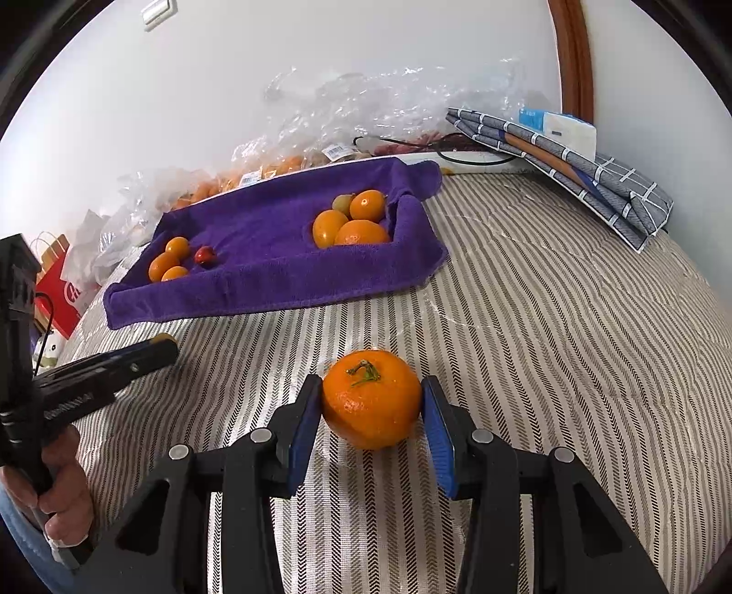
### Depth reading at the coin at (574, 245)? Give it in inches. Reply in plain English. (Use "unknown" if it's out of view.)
unknown

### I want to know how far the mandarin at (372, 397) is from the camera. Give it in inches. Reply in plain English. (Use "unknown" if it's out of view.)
Looks like 3.9 inches.

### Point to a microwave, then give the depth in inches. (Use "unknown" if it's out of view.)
unknown

